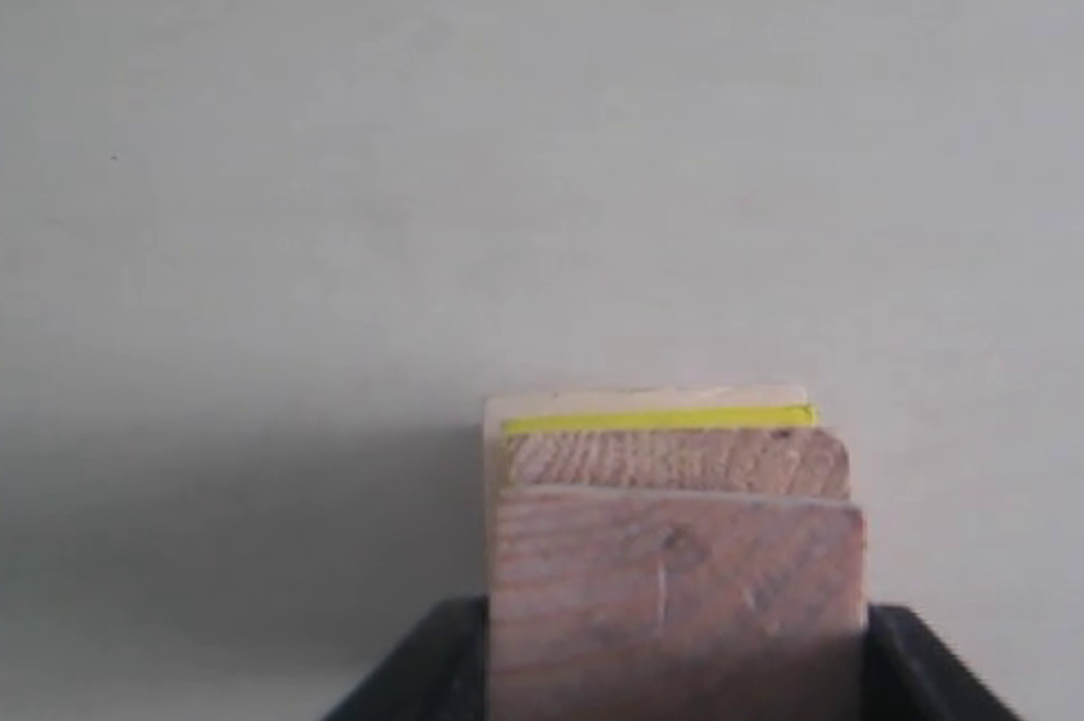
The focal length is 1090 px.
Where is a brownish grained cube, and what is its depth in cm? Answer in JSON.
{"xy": [655, 613], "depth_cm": 10.8}
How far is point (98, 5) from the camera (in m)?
0.345
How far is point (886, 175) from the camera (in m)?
0.349
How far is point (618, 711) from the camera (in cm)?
9.1
